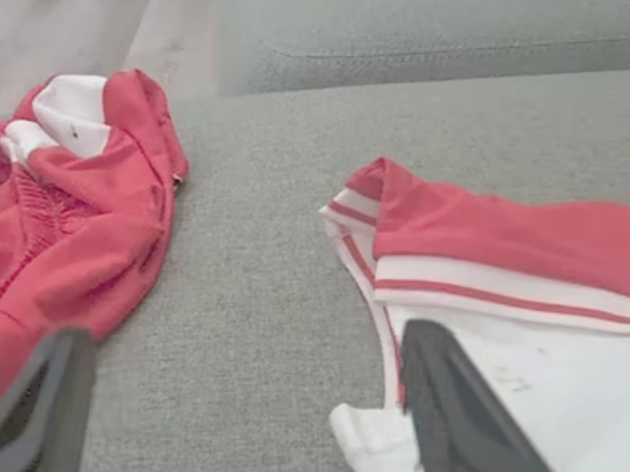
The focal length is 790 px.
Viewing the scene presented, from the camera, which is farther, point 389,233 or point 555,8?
point 555,8

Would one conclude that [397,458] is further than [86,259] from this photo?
No

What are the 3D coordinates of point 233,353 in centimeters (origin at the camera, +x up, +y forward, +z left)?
(-4.2, 28.0, 3.0)

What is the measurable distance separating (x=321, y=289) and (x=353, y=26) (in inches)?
15.77

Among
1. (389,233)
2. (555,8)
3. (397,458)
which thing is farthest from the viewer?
(555,8)

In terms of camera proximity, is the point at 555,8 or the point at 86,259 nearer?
the point at 86,259

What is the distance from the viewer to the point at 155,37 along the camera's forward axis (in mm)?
1619

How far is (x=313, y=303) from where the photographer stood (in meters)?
0.300

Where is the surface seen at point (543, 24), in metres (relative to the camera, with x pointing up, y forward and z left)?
(0.170, 0.645, -0.181)

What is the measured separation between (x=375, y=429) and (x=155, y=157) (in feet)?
0.612

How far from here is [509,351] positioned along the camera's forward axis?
262 mm

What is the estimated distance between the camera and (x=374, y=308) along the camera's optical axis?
29.3 centimetres

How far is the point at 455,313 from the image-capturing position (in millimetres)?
271

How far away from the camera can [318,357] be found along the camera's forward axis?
0.903ft

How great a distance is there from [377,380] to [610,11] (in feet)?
1.632

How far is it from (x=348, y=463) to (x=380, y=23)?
1.620 ft

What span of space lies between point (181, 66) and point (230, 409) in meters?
1.310

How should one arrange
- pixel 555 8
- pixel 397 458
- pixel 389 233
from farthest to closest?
pixel 555 8 > pixel 389 233 > pixel 397 458

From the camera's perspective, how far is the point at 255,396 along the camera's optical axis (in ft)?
0.862

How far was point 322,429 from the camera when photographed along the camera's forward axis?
251 mm

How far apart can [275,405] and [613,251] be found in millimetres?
135

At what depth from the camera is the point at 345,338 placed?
28.3 centimetres

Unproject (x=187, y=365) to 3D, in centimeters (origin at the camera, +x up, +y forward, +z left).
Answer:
(-4.6, 27.5, 4.5)
